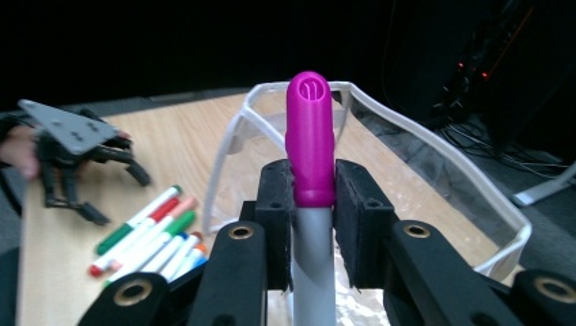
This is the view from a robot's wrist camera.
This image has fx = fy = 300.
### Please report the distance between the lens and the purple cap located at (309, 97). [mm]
Maybe 117 millimeters.

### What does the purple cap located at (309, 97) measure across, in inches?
Close to 0.7 inches.

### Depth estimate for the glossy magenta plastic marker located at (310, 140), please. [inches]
Depth: 4.1 inches.

